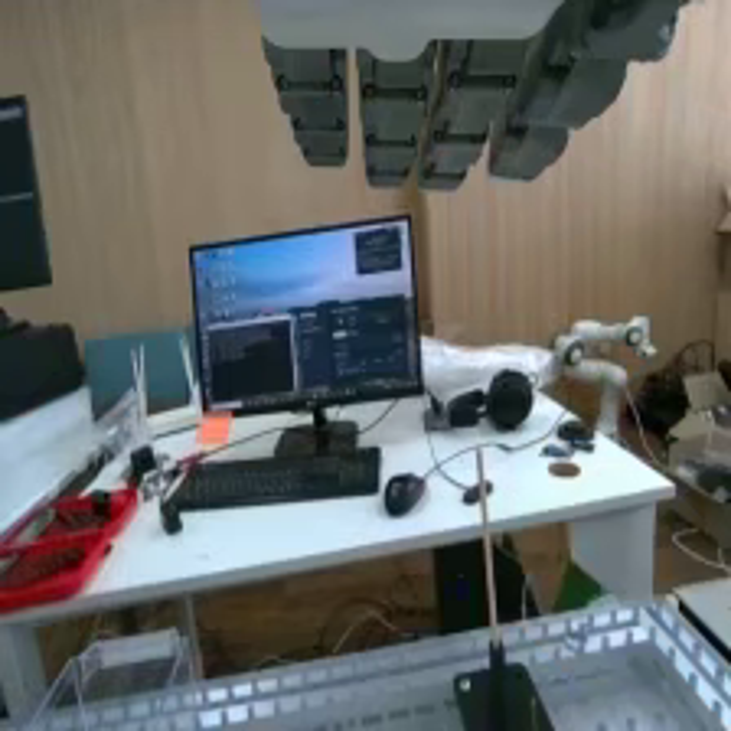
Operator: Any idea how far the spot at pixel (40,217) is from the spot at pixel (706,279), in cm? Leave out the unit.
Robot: 339.1
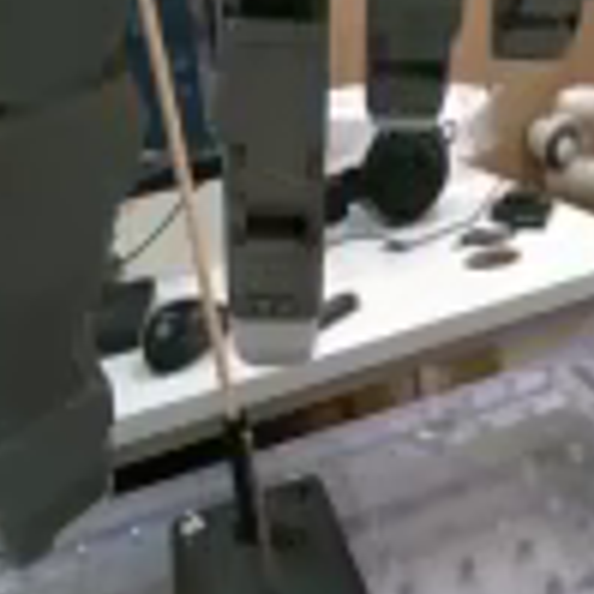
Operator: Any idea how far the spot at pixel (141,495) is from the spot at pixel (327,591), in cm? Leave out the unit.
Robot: 14.8
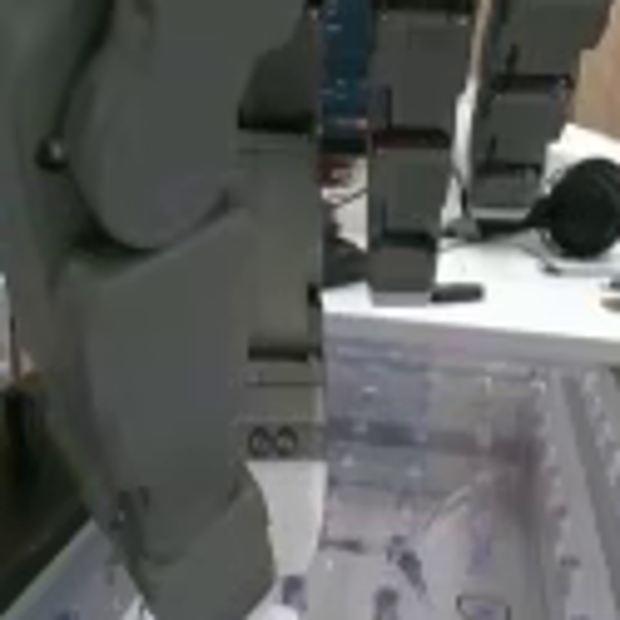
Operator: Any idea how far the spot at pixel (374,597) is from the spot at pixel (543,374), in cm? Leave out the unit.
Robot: 17.5
